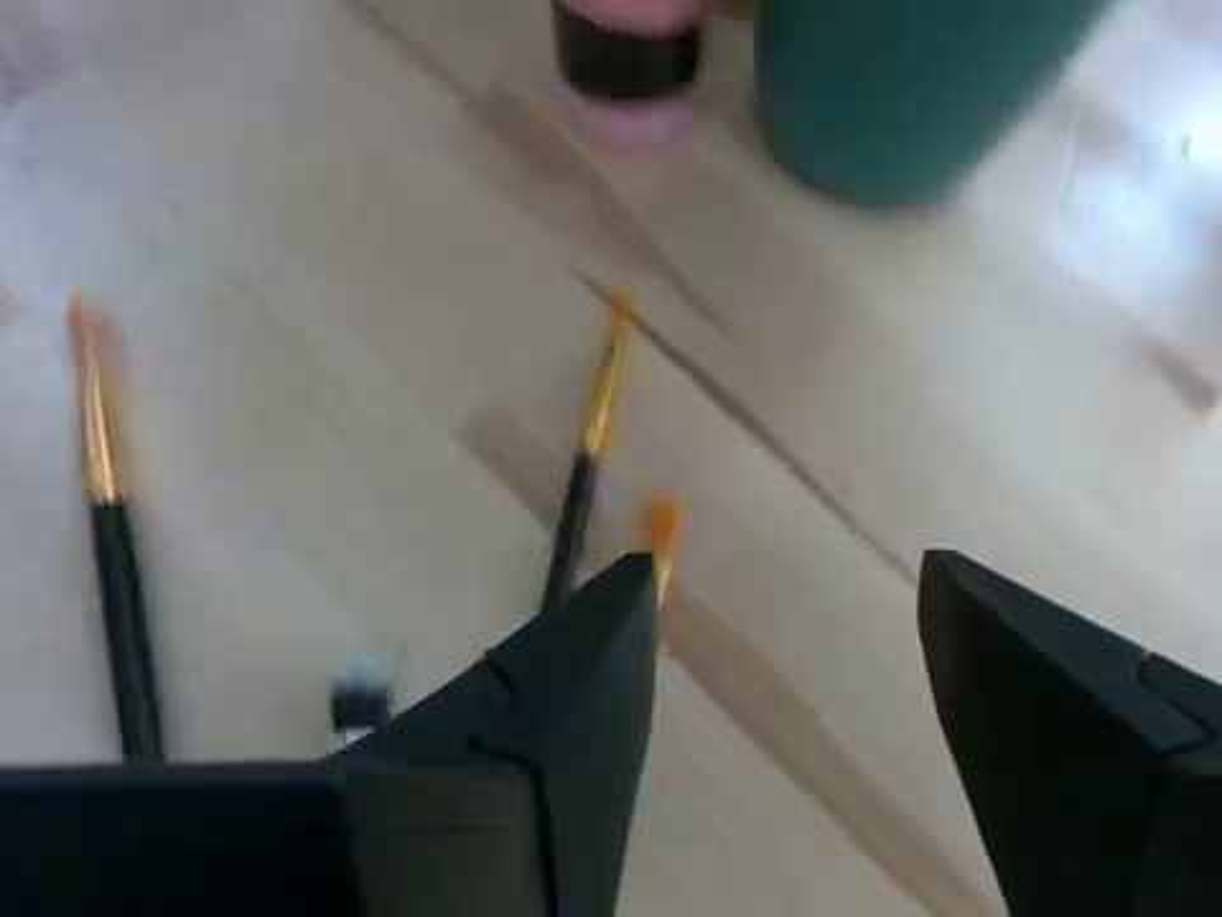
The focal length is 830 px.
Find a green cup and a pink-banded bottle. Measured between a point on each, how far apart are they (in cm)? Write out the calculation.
Green cup: at (899, 80), depth ≈ 15.3 cm
Pink-banded bottle: at (627, 39), depth ≈ 16.7 cm
Gap across the image ≈ 5.4 cm
Depth gap = 16.7 − 15.3 = 1.4 cm
Total distance = √(gap across the image² + depth gap²) = √(5.4² + 1.4²) = 5.6 cm
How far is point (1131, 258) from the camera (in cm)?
20.0
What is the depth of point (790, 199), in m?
0.196
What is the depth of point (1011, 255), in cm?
19.7
